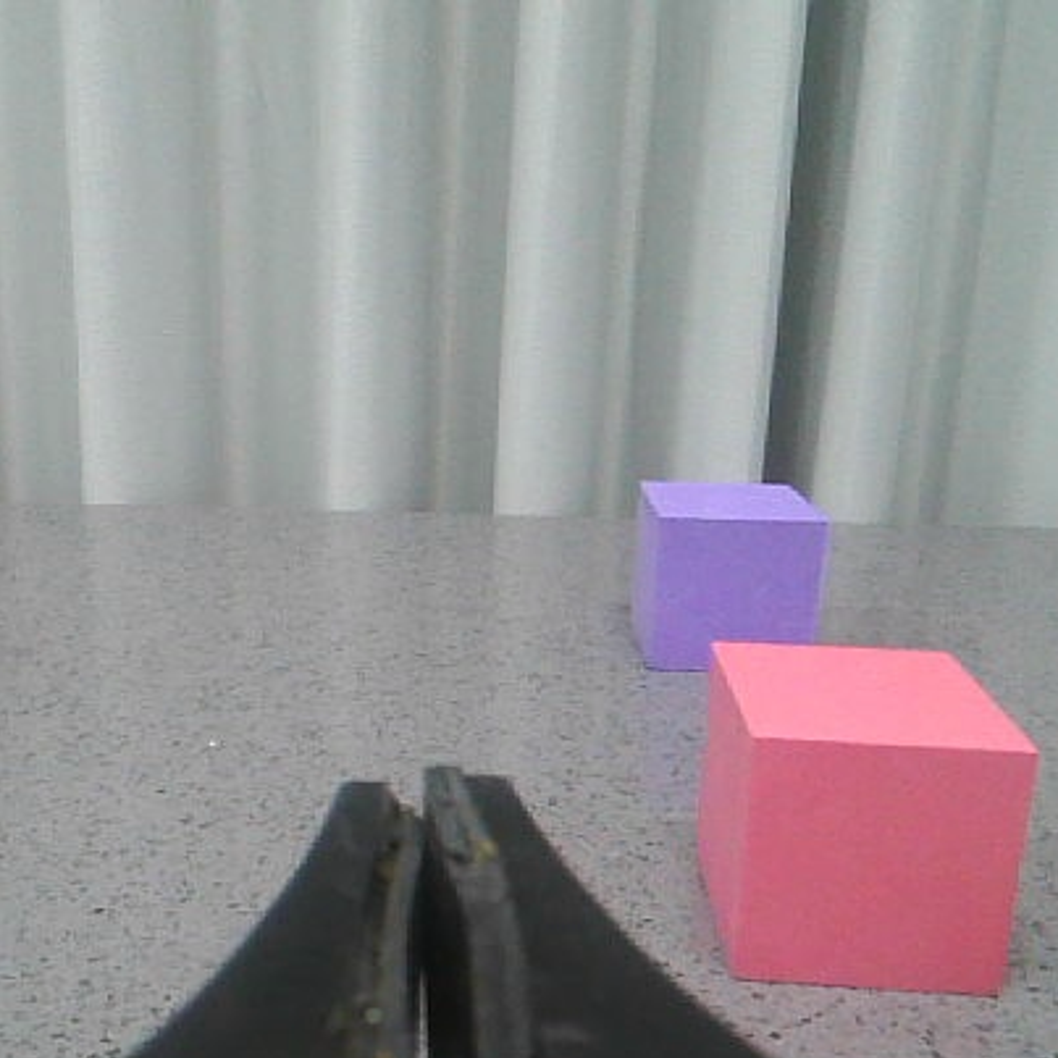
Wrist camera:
To get to the pinkish-red cube at (867,781), does the purple cube at (725,552) need to travel up or down in the frame?
Down
In comparison to the purple cube at (725,552), how is the pinkish-red cube at (867,781) placed relative to the camera: closer or farther?
Closer
Does the purple cube at (725,552) need to be pushed right or left to be horizontally centred in the photo?
Left
